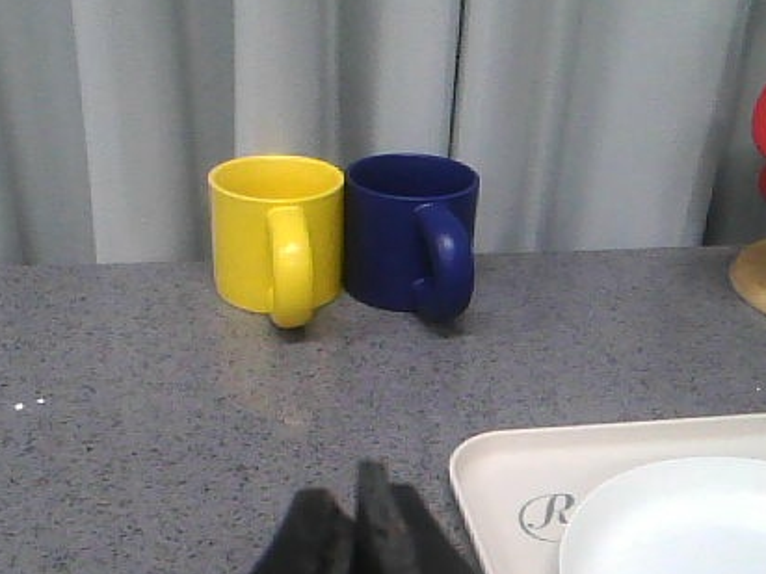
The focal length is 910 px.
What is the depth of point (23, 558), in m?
0.397
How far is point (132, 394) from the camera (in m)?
0.512
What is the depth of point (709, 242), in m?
0.727
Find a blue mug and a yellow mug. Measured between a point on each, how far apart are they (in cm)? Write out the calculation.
Blue mug: pixel (409, 203), depth ≈ 56.6 cm
Yellow mug: pixel (272, 203), depth ≈ 55.9 cm
Gap in the image plane ≈ 8.5 cm
Depth gap = 56.6 − 55.9 = 0.7 cm
Distance = √(gap in the image plane² + depth gap²) = √(8.5² + 0.7²) = 8.5 cm
